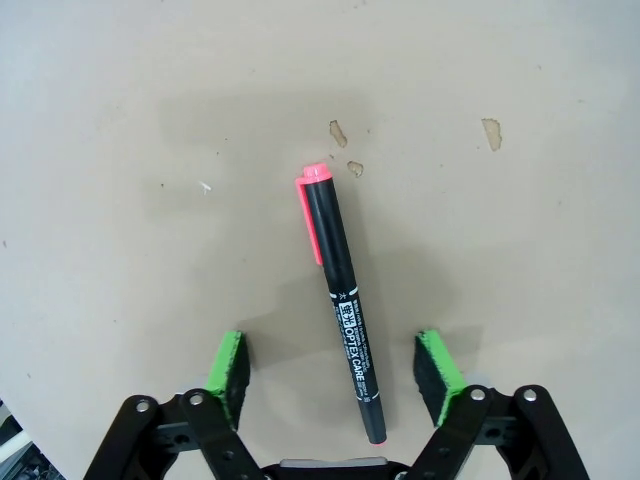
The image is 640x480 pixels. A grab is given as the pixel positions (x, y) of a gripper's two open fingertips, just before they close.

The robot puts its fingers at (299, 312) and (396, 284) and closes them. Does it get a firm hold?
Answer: Yes

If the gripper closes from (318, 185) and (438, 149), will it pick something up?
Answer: No

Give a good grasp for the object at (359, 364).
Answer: [[315, 335], [393, 318]]

